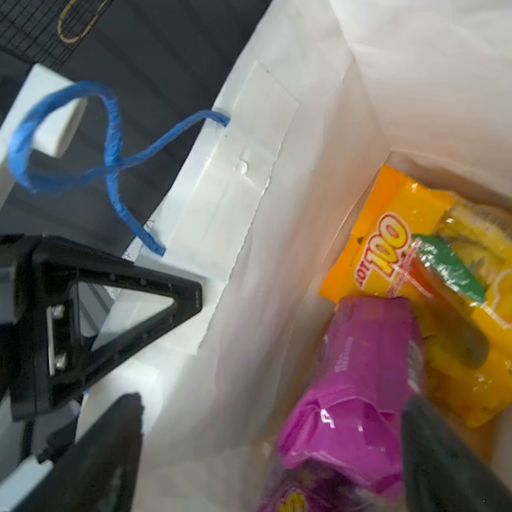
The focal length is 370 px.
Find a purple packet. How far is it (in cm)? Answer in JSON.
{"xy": [343, 423], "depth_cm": 19.4}
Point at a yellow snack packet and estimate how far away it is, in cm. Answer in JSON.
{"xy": [500, 339], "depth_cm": 25.0}
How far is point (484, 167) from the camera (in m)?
0.279
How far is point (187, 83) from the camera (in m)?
0.578
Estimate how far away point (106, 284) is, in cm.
16.8
